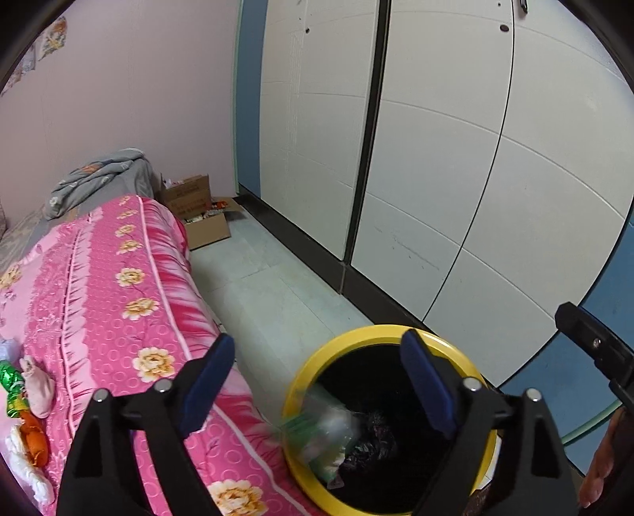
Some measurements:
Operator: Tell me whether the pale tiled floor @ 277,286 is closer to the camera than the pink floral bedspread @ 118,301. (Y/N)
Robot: N.
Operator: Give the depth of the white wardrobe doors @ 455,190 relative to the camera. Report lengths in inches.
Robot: 20.6 inches.
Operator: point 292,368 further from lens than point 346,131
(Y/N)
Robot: Y.
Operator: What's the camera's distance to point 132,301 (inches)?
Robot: 10.4 inches.
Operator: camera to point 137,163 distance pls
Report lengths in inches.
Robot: 36.3 inches.
